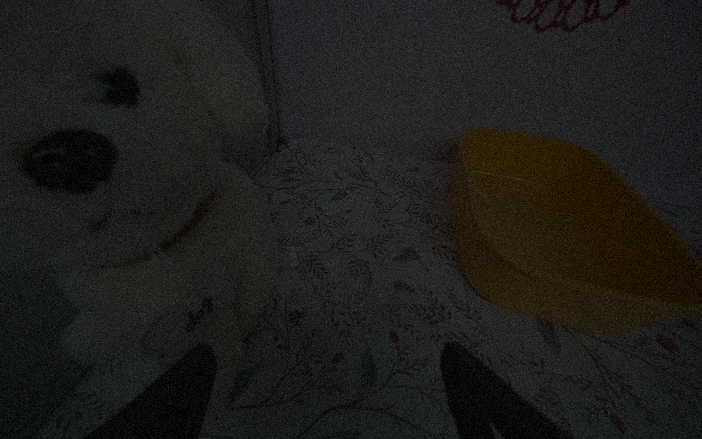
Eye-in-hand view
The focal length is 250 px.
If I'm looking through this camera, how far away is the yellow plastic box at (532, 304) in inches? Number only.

8.0

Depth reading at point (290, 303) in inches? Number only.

8.7

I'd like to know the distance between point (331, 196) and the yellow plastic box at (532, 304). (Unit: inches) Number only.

9.0

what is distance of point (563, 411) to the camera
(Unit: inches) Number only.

6.6

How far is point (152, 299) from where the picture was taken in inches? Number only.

4.6

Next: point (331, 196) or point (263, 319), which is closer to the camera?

point (263, 319)

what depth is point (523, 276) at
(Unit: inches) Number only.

7.4

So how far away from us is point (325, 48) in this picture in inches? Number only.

15.0

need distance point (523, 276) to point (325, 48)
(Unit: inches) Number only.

15.0

